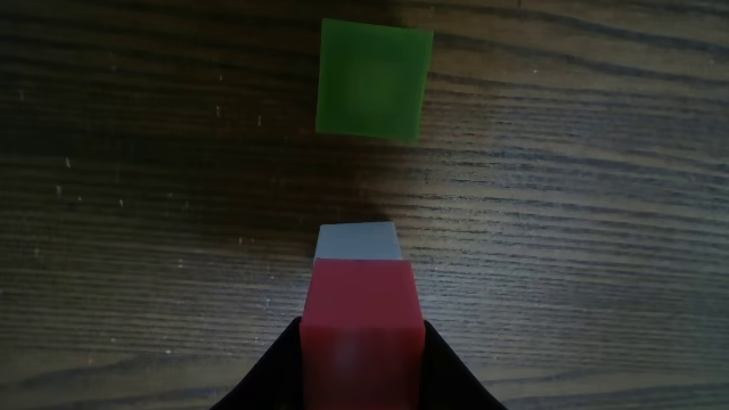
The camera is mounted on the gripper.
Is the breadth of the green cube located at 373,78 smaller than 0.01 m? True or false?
false
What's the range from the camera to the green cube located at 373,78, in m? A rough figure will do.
0.09
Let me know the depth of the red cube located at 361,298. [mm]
85
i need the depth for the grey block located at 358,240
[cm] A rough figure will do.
12
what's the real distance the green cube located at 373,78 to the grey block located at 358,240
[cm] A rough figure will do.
5
